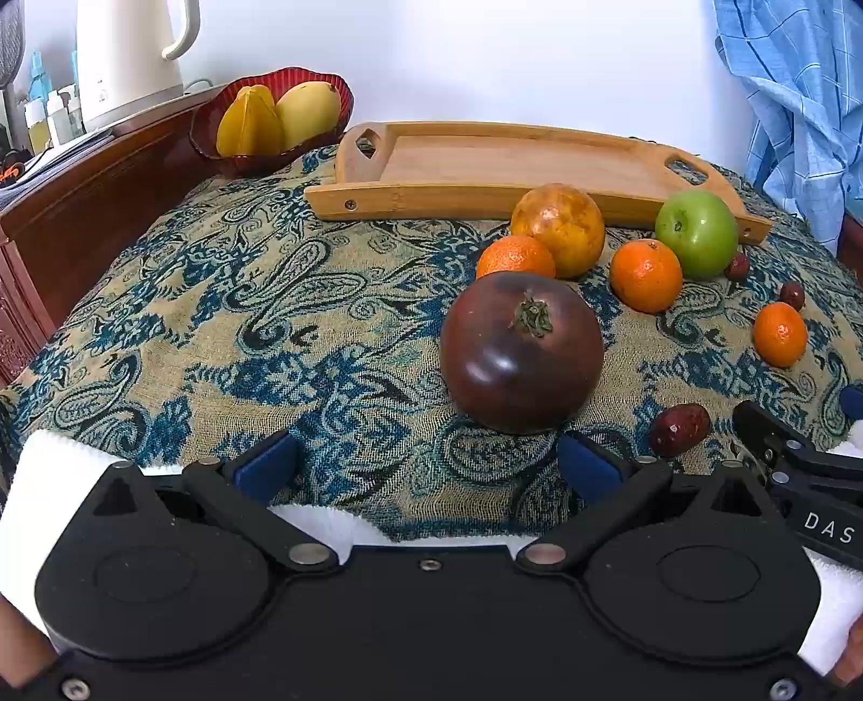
**Working leftmost-first in the camera view, which should be grasped before the other, the green apple or the dark purple tomato seen at 522,349?**
the dark purple tomato

**Making a two-panel strip of the green apple and the dark purple tomato seen at 522,349 arranged as they are in the photo, which panel goes on the left, the green apple or the dark purple tomato seen at 522,349?**
the dark purple tomato

**Does moving the red bowl seen at 280,81 to the image centre require increasing its x-coordinate?**
yes

